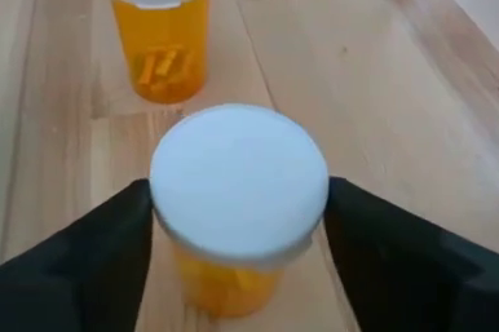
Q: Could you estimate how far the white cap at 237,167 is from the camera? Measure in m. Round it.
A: About 0.11 metres.
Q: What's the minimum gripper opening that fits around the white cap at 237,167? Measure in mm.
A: Somewhere near 44 millimetres.
